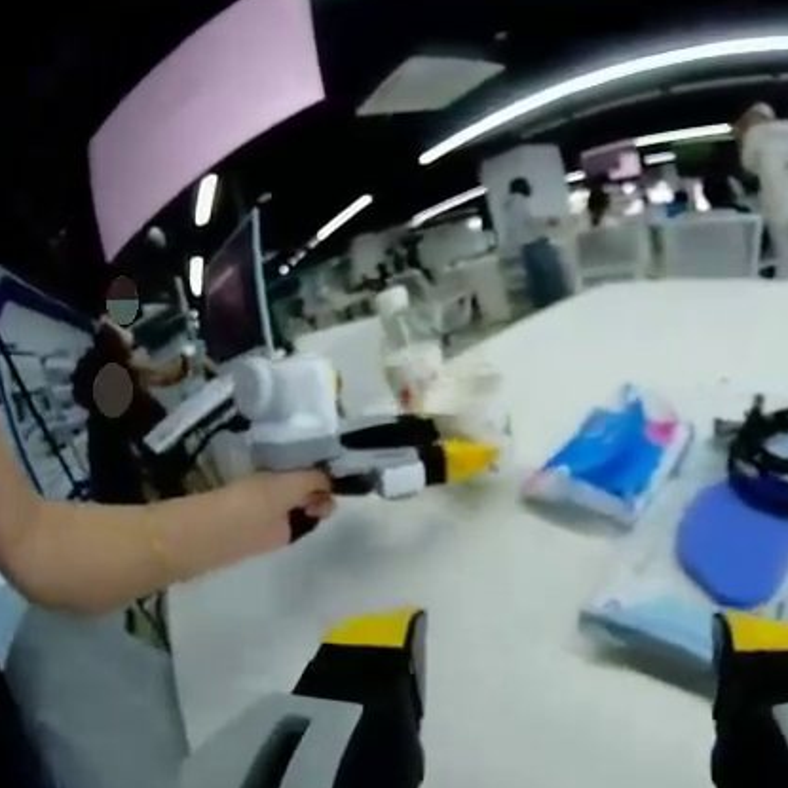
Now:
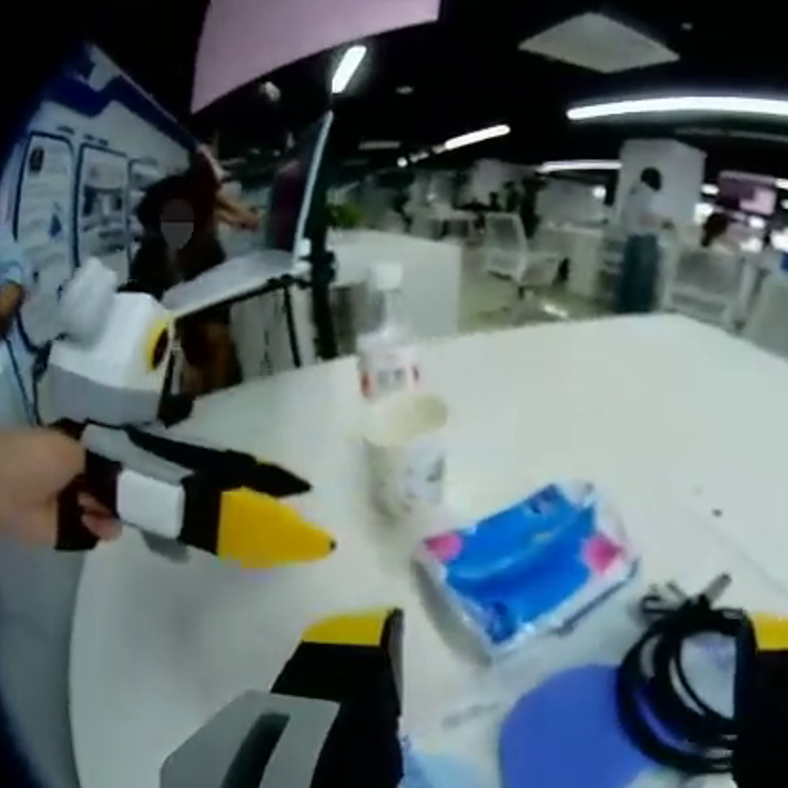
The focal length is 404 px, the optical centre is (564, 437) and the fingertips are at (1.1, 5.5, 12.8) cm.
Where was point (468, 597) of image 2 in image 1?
[594, 485]
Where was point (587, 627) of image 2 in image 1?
[688, 467]
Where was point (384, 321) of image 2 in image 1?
[403, 339]
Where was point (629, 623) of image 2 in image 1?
[714, 454]
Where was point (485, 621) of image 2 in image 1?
[613, 500]
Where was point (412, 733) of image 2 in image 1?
[614, 593]
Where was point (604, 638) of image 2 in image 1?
[705, 468]
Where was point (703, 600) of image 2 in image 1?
[756, 412]
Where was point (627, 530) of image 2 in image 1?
[672, 405]
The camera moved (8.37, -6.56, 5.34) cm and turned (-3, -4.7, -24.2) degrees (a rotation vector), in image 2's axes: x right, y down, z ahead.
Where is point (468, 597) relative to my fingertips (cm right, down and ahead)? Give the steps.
Same point in image 1: (594, 485)
Lens distortion: small
Without the rotation = (594, 485) rotated by (3, 4.7, 24.2) degrees = (608, 480)
Shift in x = 608 − 468 = 140 px
Pixels from centre = 608 − 564 = 44 px
Depth = (focal length × move right − pixels from centre × move ahead) / shift = (404 × 8.37 − 44 × 5.34) / 140 = (3381.48 − 234.96) / 140 = 3146.52 / 140 = 22.5 cm
Right of the camera ≈ -5.8 cm
Down from the camera ≈ 9.6 cm
From the fingertips = (right, down, depth) − fingertips = (-5.8, 9.6, 22.5) − (1.1, 5.5, 12.8) = (-6.9, 4.1, 9.7) cm
Is that point where the fingertips would close? no
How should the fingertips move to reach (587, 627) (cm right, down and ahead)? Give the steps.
Same point in image 1: (688, 467)
Lens distortion: too large to triangulate
Estimated depth ≈ 21.9 cm
Right of the camera ≈ 1.4 cm
Down from the camera ≈ 11.2 cm
From the fingertips = (right, down, depth) − fingertips = (1.4, 11.2, 21.9) − (1.1, 5.5, 12.8) = (0.3, 5.7, 9.1) cm
Is that point where the fingertips would close? no
